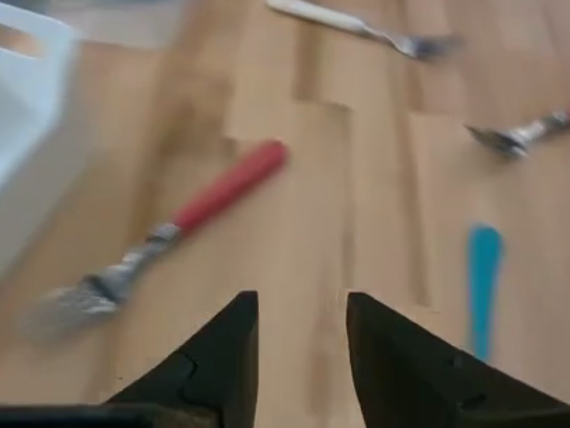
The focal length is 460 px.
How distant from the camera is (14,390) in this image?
212mm

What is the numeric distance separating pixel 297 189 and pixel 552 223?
16.3 centimetres

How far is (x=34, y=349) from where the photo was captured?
0.224 m

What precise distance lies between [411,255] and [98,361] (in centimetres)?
18.3

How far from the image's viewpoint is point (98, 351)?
0.227 meters

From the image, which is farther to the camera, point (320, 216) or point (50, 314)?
point (320, 216)

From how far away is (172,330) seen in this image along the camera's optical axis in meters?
0.237

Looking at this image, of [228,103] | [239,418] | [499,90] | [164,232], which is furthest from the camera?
[499,90]

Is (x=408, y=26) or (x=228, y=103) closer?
(x=228, y=103)

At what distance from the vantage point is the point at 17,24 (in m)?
0.253

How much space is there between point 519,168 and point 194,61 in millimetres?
250

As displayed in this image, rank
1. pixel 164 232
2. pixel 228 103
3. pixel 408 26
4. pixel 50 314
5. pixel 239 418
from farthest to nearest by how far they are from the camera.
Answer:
pixel 408 26 > pixel 228 103 > pixel 164 232 > pixel 50 314 > pixel 239 418

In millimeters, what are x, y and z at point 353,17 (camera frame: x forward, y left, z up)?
(397, -57, 166)

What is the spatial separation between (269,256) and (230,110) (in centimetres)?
12.2

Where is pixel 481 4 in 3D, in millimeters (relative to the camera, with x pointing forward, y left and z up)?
(436, -180, 192)

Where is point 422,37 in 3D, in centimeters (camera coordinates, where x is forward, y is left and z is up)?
(40.0, -11.6, 14.9)

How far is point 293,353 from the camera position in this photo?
0.774 feet

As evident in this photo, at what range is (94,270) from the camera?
0.252 m

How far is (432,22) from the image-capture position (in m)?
0.416

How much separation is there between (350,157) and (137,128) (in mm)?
148

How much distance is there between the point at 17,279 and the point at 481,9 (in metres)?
0.437

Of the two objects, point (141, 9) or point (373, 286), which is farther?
point (141, 9)

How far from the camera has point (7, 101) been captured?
0.295 metres
